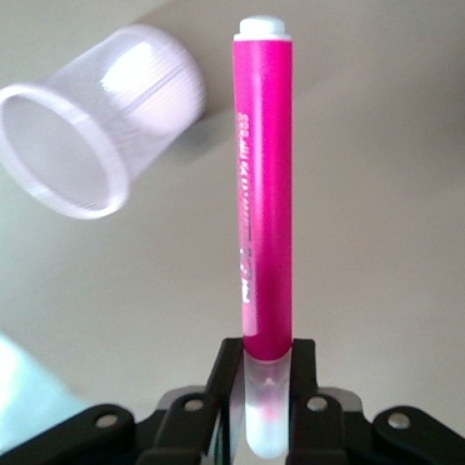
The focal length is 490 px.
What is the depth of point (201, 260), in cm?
44.8
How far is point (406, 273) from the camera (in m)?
0.363
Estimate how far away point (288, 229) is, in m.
0.134
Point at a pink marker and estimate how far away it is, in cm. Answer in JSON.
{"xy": [264, 191], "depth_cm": 12.5}
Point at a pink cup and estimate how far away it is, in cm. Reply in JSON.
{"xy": [93, 116], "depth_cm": 24.9}
